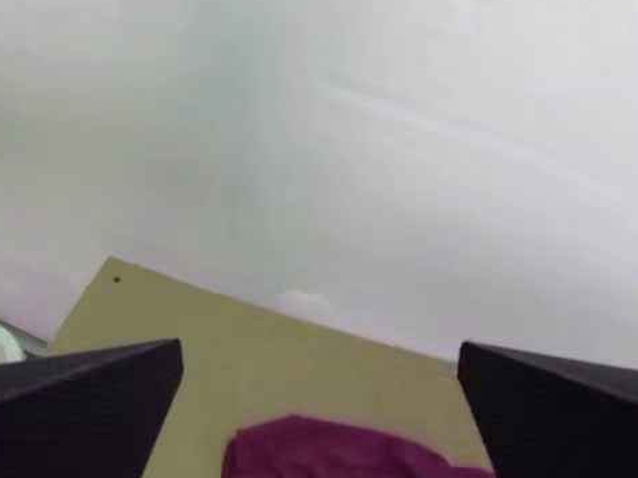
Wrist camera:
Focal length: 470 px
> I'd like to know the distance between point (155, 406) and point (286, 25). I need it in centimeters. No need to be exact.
about 32 centimeters
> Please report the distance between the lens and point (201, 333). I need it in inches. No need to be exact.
about 17 inches
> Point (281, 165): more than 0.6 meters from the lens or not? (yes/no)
no
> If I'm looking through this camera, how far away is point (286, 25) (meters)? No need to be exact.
about 0.34 meters
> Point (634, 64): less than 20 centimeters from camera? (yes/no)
no
